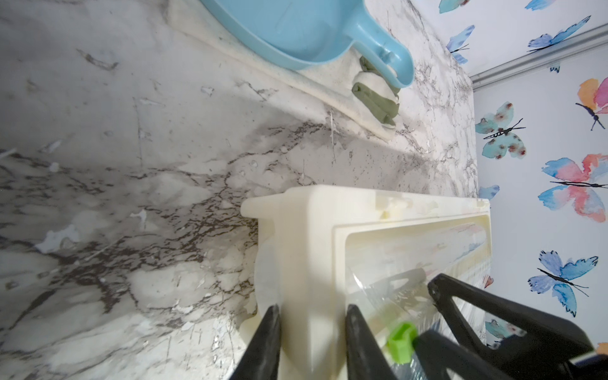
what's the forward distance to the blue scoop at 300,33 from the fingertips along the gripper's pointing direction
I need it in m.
0.136 m.
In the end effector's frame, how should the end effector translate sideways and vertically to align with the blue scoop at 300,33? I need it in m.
Left 0.004 m, then up 0.117 m.
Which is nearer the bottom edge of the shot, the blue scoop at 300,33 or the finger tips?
The finger tips.
